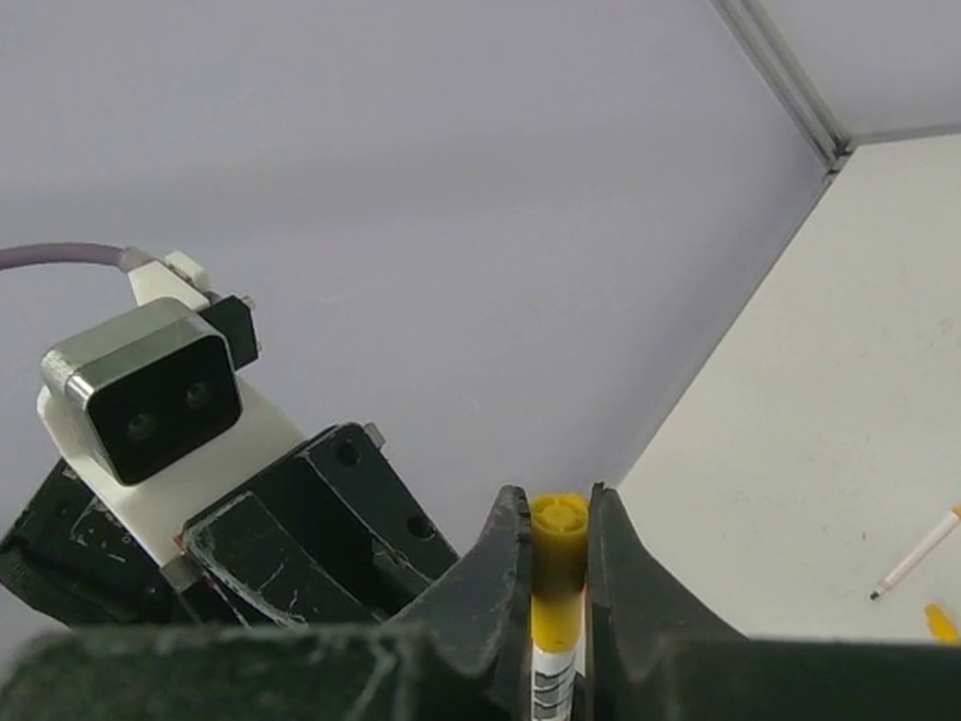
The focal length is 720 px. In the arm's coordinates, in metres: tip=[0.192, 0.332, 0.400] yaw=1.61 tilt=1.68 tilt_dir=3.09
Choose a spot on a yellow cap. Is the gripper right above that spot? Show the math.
Yellow cap: at (557, 513)
Going straight down, the gripper lands: below the picture
Gap right in the picture: about 0.011 m
Gap up in the picture: about -0.016 m, ignoring height (the point only appears above the landing spot because of the viewpoint)
Picture right, in the arm's axes = (cos(yaw), sin(yaw)) = (cos(1.61), sin(1.61)) = (-0.039, 0.999)
Picture up, in the arm's axes = (-sin(yaw), cos(yaw)) = (-0.999, -0.039)
Move = gap right * picture right + gap up * picture up = 0.011 * (-0.039, 0.999) + (-0.016) * (-0.999, -0.039) = (0.016, 0.012) m
Target = tip + move = (0.192, 0.332) + (0.016, 0.012) = (0.208, 0.344) m
Distance to move = sqrt(0.016^2 + 0.012^2) = 0.02000 m
Lined up (within 0.02 m)? 0.02000 >= 0.02, so no
